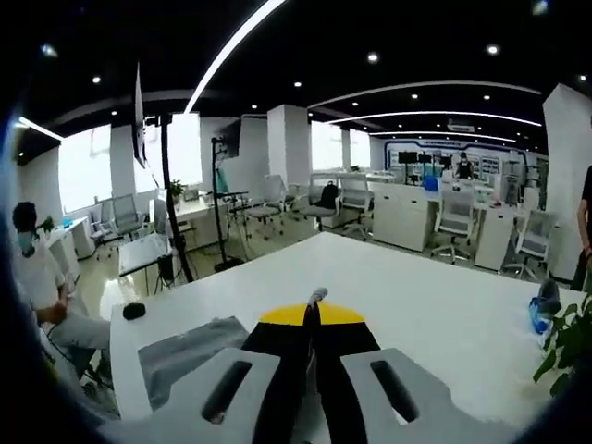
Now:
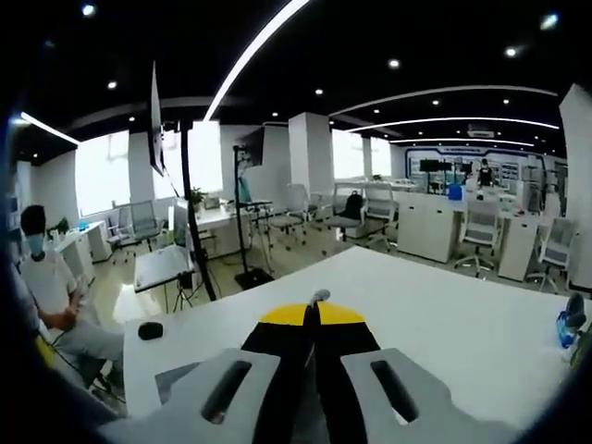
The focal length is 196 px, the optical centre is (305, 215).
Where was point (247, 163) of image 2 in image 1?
[224, 154]
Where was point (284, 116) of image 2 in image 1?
[263, 108]
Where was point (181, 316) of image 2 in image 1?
[161, 297]
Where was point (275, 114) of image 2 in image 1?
[254, 106]
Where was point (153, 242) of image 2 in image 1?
[134, 236]
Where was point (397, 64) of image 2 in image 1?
[376, 58]
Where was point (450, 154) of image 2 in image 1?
[429, 146]
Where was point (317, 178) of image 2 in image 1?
[295, 169]
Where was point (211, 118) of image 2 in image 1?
[191, 111]
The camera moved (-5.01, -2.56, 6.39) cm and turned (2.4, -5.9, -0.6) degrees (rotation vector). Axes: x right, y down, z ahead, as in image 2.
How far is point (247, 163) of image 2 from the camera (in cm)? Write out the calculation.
In image 1: (224, 154)
Lens distortion: too large to triangulate
Depth ≈ 180.4 cm
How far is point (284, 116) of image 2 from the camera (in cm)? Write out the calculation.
In image 1: (263, 108)
Lens distortion: too large to triangulate
Depth ≈ 465.5 cm
